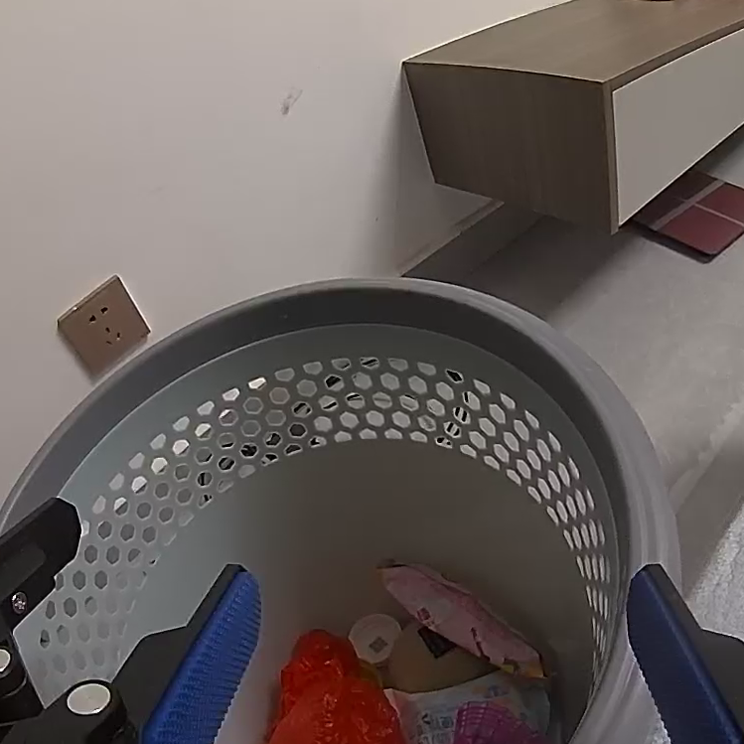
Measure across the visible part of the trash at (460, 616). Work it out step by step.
Real span ~ 11.9 cm
Edge pixels: (380, 568), (542, 666)
Span in pixels = sqrt((542 - 380)**2 + (666 - 568)**2) = 189 px
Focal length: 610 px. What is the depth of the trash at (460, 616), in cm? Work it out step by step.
Distance = focal length * real span / span in pixels = 610 * 11.9 / 189 = 38.4 cm
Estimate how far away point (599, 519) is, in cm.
20.2
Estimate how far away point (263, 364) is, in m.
0.286
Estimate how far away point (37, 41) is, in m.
0.417
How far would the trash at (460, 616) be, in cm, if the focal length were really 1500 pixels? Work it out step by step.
Distance = focal length * real span / span in pixels = 1500 * 11.9 / 189 = 94.4 cm
